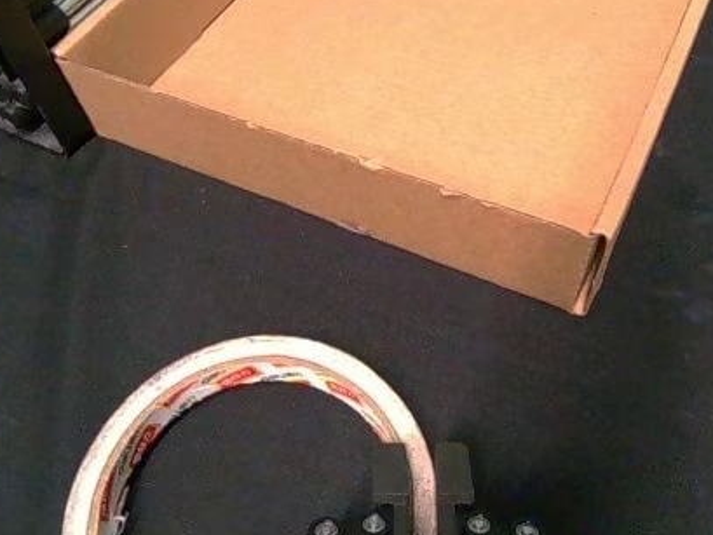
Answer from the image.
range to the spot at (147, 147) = 10 inches
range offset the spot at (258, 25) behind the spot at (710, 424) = 5 inches
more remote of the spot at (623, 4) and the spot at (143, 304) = the spot at (623, 4)
